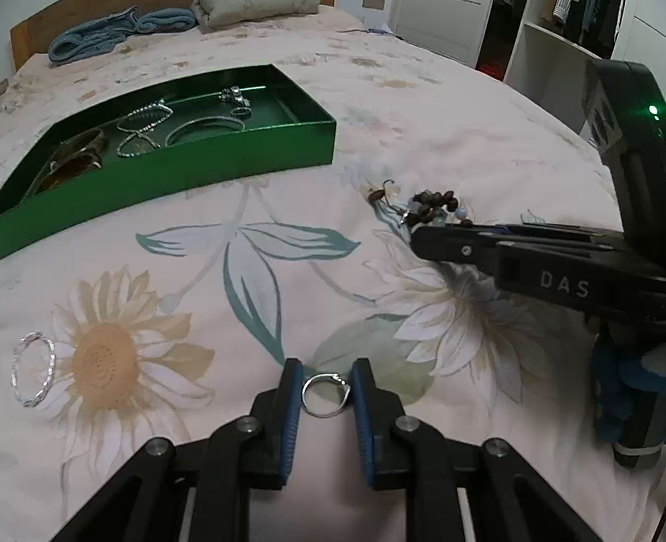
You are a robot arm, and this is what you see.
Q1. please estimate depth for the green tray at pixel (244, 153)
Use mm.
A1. 176

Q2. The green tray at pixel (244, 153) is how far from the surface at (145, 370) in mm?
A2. 139

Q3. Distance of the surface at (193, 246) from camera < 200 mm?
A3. yes

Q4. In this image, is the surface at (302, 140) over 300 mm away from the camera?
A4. no

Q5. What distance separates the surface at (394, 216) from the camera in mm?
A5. 177

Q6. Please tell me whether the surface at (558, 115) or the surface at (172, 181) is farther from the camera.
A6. surface at (558, 115)

